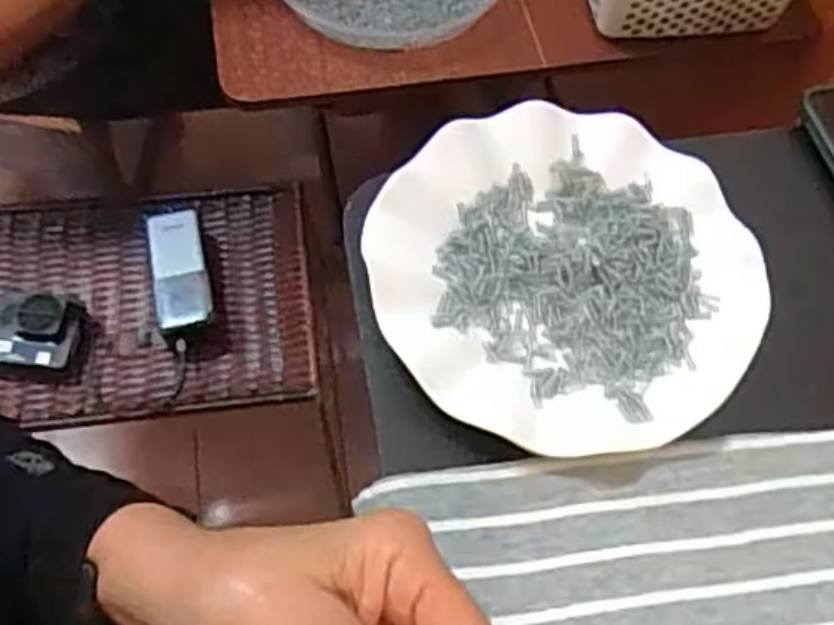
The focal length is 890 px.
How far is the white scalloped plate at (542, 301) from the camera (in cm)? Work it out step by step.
Opposite edges: (366, 278), (769, 278)
Actual size ≈ 19.5 cm
Size in pixels = 769 - 366 = 403 px
Distance = focal length · actual size / size in pixels = 890 · 19.5 / 403 = 43.1 cm
